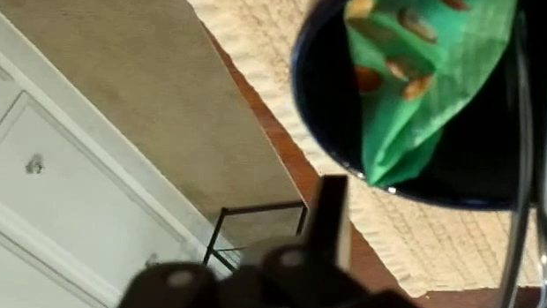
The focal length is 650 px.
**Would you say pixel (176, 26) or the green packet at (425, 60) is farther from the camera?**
Probably pixel (176, 26).

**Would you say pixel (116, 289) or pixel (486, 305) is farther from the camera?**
Probably pixel (116, 289).

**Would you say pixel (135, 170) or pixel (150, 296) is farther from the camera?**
Probably pixel (135, 170).

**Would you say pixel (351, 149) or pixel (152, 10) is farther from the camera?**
Probably pixel (152, 10).

